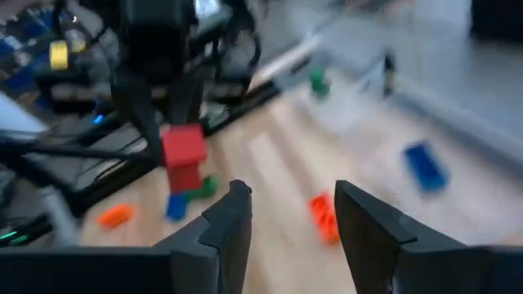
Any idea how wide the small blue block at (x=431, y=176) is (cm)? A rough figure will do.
About 3 cm.

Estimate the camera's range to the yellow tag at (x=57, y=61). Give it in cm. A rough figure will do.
Estimated at 21 cm.

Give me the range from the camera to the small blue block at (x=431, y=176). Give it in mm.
The depth is 323 mm.

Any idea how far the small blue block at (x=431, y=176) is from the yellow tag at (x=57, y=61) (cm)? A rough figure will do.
That's roughly 40 cm.

